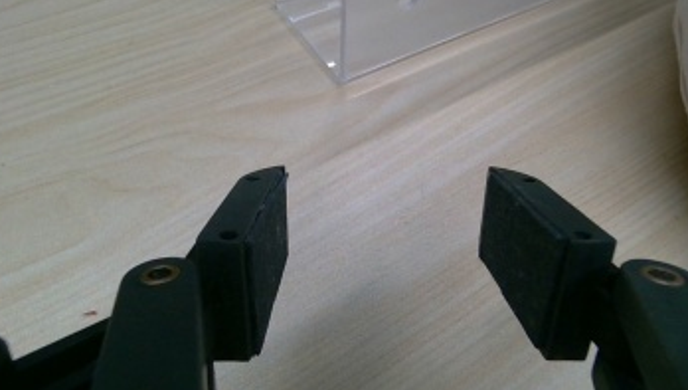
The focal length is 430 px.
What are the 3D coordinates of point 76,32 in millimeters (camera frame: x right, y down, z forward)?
(-121, -73, 198)

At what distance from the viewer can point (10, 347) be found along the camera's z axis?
0.410 ft

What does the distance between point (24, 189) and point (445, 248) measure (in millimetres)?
148

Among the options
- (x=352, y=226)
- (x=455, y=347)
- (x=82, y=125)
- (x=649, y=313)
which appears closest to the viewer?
(x=649, y=313)

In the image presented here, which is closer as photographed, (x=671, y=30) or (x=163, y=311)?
(x=163, y=311)

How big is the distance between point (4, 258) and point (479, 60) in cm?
19.8

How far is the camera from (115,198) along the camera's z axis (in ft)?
0.50

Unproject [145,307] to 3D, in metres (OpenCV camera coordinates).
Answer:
(-0.029, 0.017, 0.064)

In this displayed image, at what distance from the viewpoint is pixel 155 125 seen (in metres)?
0.17

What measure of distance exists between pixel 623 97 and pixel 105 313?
219mm

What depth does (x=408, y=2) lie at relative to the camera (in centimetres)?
16.6

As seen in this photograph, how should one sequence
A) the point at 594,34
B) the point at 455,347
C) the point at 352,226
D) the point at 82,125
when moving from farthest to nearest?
the point at 594,34, the point at 82,125, the point at 352,226, the point at 455,347

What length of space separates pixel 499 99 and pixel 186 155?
0.13 meters

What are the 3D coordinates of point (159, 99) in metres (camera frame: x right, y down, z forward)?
(-0.075, -0.039, 0.178)

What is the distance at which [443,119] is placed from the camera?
0.18 meters

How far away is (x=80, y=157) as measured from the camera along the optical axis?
16.1cm

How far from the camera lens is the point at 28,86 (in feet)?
0.59

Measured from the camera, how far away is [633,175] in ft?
0.54

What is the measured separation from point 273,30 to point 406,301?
5.53 inches

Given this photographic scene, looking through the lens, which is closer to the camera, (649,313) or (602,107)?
(649,313)

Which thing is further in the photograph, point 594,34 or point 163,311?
point 594,34

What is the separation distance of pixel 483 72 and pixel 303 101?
83 mm

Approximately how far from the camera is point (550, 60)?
0.20 m
